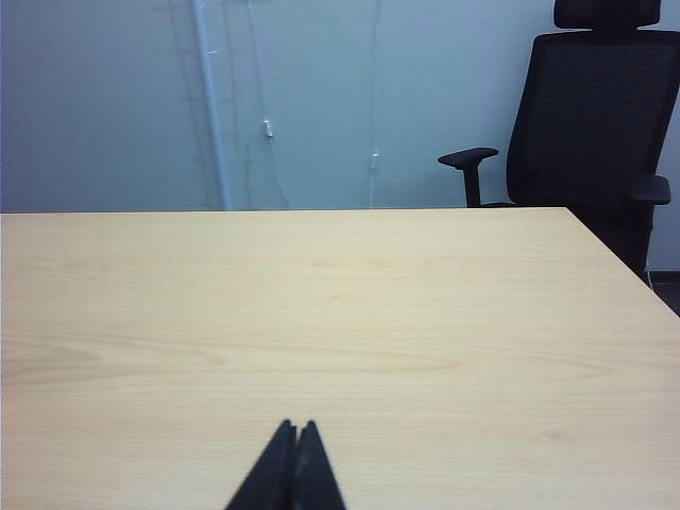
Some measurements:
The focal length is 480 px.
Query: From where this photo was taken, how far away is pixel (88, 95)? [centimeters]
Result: Roughly 179.1 centimeters.
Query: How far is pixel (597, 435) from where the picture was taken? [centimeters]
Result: Roughly 31.2 centimeters.
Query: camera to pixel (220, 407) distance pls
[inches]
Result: Roughly 13.7 inches.
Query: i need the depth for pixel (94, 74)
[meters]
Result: Roughly 1.759 meters.
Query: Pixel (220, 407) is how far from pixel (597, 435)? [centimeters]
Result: Roughly 25.5 centimeters.
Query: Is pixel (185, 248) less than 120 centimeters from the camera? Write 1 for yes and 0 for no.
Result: 1
